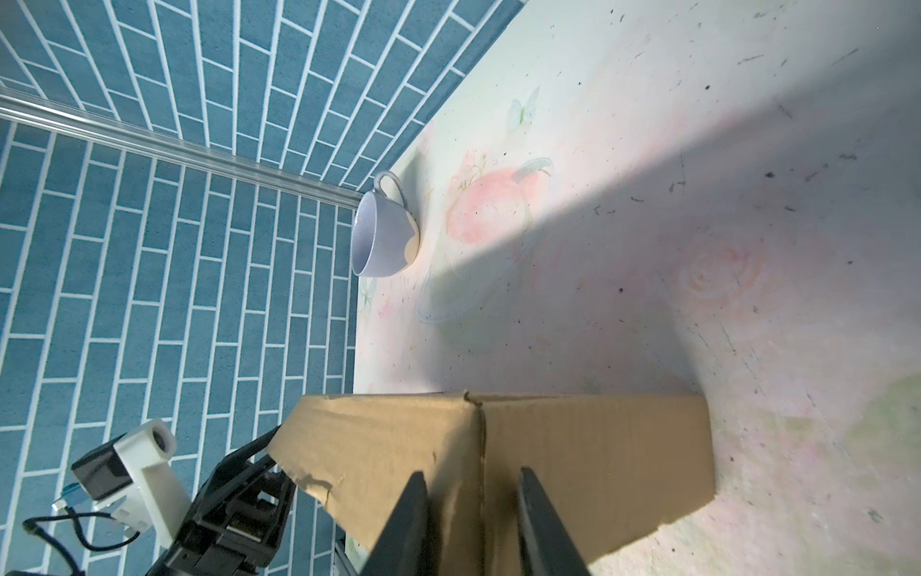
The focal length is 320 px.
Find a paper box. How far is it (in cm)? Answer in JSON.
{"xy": [619, 454], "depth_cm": 12.2}
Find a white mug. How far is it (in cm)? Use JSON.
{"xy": [385, 231], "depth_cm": 45.4}
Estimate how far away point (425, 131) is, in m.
0.528
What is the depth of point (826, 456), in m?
0.146
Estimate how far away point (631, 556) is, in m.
0.208
